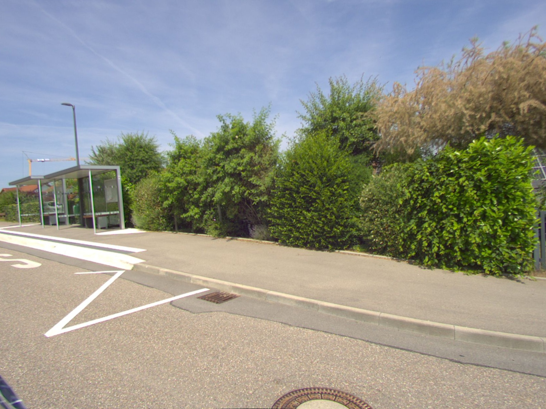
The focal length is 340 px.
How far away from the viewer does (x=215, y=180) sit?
9893mm

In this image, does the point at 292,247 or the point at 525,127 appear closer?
the point at 525,127

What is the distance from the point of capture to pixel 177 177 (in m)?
11.1

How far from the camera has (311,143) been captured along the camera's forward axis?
989 centimetres

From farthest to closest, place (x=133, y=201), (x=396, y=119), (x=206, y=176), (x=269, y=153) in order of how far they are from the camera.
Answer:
1. (x=133, y=201)
2. (x=206, y=176)
3. (x=269, y=153)
4. (x=396, y=119)

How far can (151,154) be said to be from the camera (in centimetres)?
1622

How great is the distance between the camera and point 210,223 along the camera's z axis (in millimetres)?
10965

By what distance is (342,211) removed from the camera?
7977 millimetres

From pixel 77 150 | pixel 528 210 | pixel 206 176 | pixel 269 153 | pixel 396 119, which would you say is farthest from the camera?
pixel 77 150

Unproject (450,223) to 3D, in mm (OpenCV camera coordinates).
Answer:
(3253, 342, 6421)

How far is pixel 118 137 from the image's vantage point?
16.1m

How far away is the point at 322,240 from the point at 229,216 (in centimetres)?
308

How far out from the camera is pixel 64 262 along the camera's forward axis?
8.45m

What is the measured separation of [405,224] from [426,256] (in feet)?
2.54

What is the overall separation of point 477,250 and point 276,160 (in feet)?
16.1

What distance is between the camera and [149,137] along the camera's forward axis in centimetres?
1664

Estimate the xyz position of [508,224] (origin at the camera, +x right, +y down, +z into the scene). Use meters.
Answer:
(3.97, 0.33, 5.94)

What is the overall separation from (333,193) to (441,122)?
2616mm

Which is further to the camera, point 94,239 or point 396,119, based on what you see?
point 94,239

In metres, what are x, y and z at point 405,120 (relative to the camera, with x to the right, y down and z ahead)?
(3.06, -1.91, 8.04)

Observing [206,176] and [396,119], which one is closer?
[396,119]

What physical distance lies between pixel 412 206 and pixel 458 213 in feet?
2.72

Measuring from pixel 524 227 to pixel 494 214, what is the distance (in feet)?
1.53
